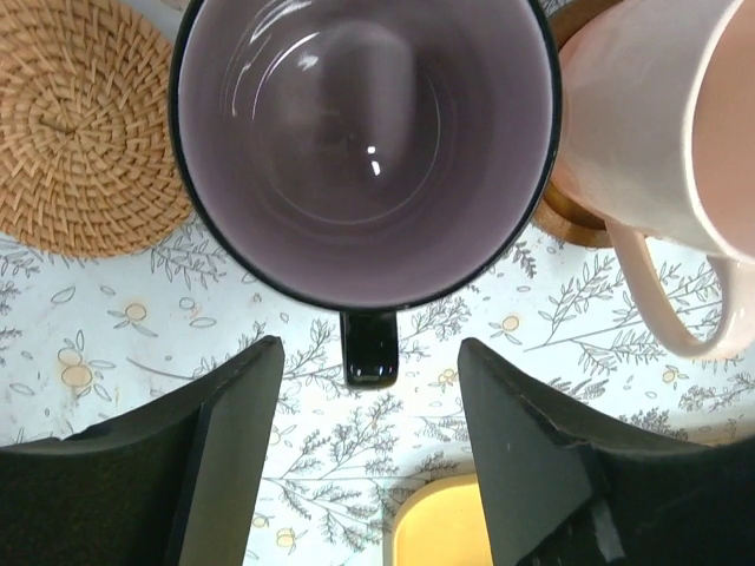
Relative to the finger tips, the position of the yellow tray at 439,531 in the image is lower.
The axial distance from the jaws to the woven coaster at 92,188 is 2.5 inches.
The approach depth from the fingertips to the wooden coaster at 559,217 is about 2.9 inches.
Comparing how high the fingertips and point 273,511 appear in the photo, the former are higher.
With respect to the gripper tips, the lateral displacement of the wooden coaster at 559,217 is 3.3 inches to the right.
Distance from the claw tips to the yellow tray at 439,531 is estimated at 6.8 inches.
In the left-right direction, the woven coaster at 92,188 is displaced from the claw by 4.3 inches to the left.
